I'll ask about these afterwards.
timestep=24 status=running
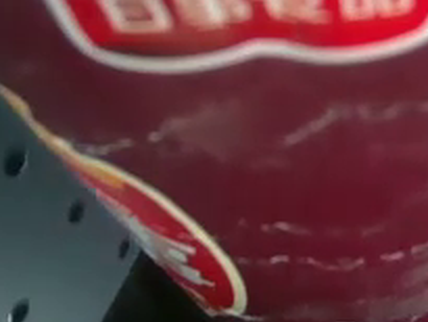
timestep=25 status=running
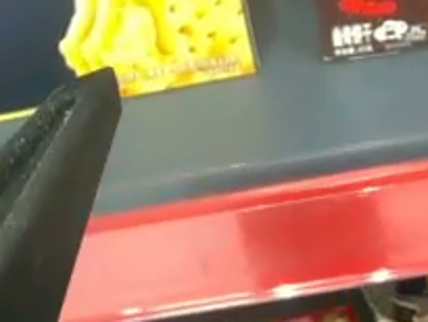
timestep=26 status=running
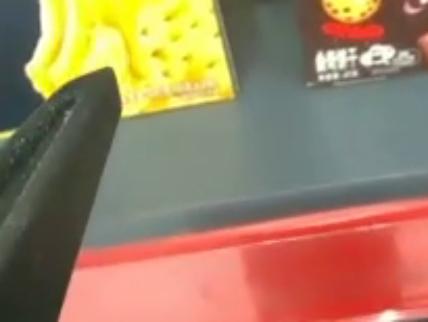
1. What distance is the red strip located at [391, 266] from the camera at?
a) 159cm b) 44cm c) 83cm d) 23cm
d) 23cm
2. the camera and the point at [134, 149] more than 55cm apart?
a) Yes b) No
b) No
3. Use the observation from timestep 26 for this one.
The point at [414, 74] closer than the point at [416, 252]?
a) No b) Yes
a) No
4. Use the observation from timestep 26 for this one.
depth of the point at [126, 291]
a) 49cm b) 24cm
b) 24cm
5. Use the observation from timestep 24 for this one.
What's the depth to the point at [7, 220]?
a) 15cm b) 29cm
a) 15cm
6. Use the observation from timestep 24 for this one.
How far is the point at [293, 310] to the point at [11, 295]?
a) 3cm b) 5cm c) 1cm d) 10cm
d) 10cm
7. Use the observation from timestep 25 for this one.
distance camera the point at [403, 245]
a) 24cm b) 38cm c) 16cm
a) 24cm
